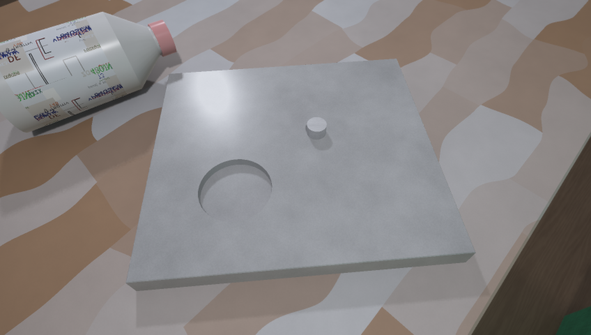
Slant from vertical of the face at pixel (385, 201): 90 deg
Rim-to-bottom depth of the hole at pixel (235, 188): 0.7 cm
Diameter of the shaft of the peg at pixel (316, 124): 1.5 cm
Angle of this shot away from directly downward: 36 deg
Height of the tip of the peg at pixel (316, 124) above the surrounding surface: 0.9 cm
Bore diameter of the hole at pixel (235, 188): 5.2 cm
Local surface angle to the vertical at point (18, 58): 65 deg
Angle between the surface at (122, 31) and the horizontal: 45 deg
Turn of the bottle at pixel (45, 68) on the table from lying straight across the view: 33 deg
